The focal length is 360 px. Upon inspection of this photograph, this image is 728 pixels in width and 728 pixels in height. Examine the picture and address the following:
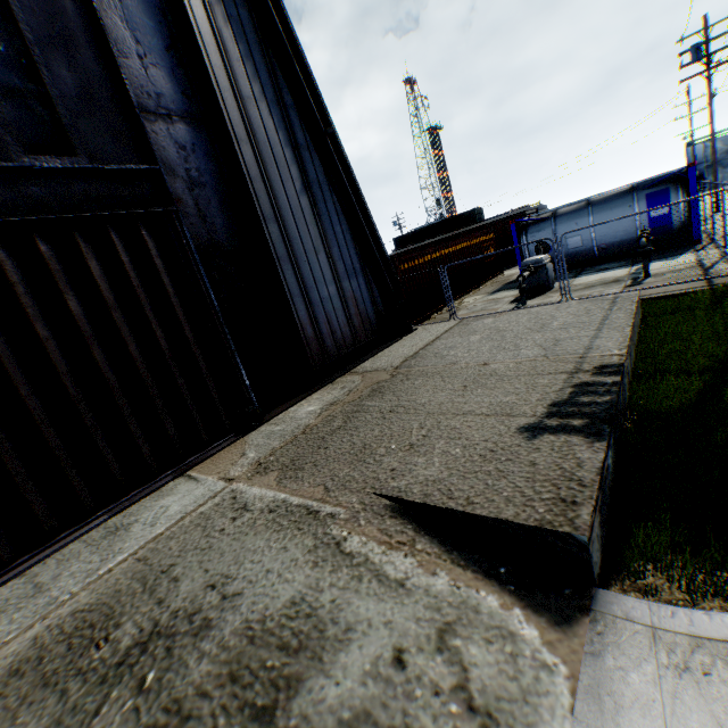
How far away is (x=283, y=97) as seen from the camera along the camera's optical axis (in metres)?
9.00

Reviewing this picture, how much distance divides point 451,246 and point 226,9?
13024 mm

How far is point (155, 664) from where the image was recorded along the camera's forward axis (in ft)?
9.11

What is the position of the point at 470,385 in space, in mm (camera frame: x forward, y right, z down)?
(6191, 1809, 358)

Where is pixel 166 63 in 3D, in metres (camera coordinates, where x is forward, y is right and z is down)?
(6.86, -3.72, -5.67)

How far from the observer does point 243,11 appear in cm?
829

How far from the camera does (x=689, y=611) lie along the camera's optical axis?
8.20 ft

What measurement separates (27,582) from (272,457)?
10.4ft

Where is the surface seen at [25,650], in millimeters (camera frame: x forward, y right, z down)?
(3344, -3109, 2628)

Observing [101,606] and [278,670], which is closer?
[278,670]

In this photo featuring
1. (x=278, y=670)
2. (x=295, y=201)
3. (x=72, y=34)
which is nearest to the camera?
(x=278, y=670)

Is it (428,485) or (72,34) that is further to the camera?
(72,34)

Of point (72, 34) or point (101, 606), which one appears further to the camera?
point (72, 34)

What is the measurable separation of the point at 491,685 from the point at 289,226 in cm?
885

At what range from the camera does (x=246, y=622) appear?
9.55ft

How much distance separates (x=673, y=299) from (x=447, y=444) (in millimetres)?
8048

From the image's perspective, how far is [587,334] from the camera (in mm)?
6805

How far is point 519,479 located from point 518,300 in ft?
39.8

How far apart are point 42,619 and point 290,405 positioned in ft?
16.2

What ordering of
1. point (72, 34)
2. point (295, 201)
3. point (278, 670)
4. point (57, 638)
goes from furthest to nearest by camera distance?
1. point (295, 201)
2. point (72, 34)
3. point (57, 638)
4. point (278, 670)

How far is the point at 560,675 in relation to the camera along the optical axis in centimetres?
236

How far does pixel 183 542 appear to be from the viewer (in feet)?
14.0

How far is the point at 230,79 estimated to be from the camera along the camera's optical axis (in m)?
7.90
